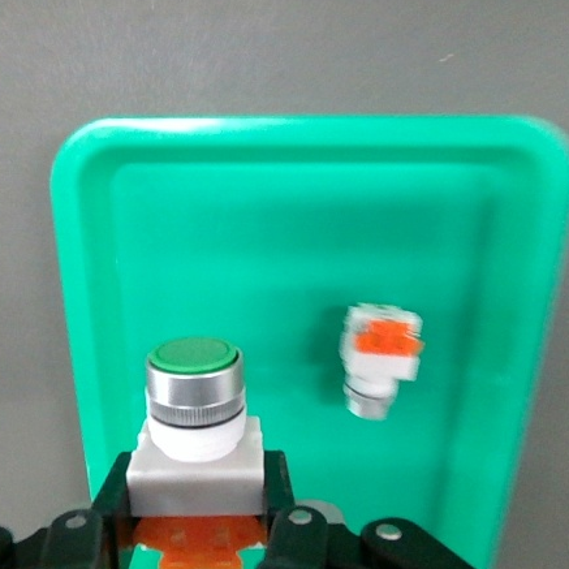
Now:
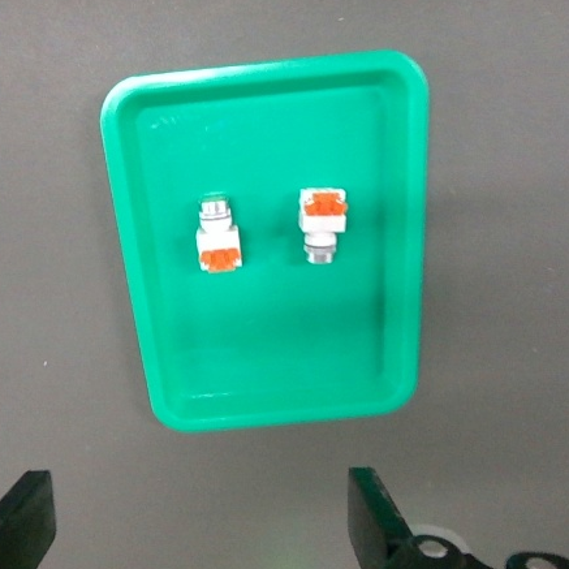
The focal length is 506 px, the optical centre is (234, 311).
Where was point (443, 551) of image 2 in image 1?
on the gripper
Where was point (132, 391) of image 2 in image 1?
hidden
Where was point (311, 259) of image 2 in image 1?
[355, 410]
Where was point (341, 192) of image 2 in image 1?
[415, 320]
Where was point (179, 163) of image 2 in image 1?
[171, 247]
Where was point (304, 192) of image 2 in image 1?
[356, 311]
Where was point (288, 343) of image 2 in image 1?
hidden
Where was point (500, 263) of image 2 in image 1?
out of view
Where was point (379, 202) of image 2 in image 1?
[465, 333]
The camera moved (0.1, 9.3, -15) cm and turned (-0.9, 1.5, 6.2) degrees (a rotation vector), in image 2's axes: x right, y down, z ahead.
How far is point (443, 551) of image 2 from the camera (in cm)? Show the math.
In image 1: it moves with the camera, so can't triangulate
Depth ≈ 10.3 cm
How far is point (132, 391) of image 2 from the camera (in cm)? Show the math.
In image 1: hidden, so can't triangulate
Depth ≈ 52.8 cm
